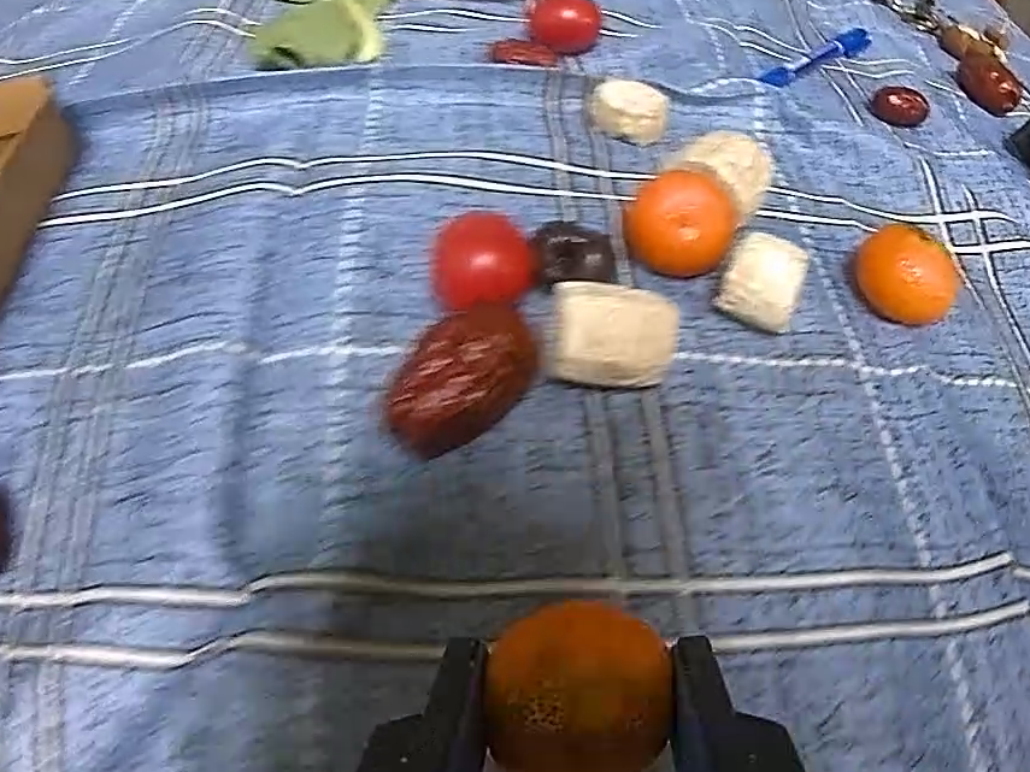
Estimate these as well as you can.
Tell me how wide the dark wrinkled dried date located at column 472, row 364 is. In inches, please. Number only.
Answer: 1.1
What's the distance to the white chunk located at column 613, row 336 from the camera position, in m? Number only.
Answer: 0.184
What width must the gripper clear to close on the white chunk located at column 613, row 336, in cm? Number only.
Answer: 3.1
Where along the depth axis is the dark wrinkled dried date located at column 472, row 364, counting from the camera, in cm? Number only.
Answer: 17.2
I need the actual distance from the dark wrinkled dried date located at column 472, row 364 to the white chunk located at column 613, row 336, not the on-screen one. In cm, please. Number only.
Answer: 3.7
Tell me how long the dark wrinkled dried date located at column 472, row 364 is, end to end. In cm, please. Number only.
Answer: 4.2
